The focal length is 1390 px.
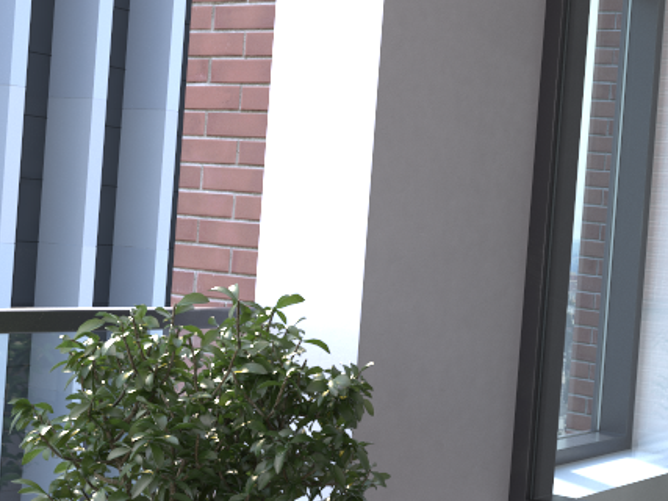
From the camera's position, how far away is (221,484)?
273 centimetres

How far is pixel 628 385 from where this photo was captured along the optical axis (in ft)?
12.8

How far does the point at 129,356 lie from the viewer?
2.75 metres

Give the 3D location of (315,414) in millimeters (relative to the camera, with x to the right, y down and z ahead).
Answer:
(-35, 325, 2782)

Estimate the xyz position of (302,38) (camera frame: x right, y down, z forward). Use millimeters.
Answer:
(-77, -547, 3630)

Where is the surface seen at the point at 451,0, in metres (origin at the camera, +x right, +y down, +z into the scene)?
(0.31, -0.67, 3.70)

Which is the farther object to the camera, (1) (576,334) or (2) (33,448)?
(1) (576,334)

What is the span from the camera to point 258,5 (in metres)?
3.73

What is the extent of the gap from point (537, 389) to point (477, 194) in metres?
0.64

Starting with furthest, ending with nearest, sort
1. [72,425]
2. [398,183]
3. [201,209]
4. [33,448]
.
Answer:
1. [201,209]
2. [398,183]
3. [72,425]
4. [33,448]

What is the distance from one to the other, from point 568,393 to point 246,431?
1.55m

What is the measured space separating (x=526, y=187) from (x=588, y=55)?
43 centimetres

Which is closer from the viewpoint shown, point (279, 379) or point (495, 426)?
point (279, 379)

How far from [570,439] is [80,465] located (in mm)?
1617

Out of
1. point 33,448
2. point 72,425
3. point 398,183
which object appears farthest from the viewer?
point 398,183

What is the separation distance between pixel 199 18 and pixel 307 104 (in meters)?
0.46

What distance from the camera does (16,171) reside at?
62299 millimetres

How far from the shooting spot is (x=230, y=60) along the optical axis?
12.4 feet

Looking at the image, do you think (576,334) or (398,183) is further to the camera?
(576,334)

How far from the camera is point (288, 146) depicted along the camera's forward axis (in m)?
3.65

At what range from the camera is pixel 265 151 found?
3700 millimetres

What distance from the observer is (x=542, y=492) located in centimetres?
407

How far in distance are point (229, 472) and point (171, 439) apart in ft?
0.70
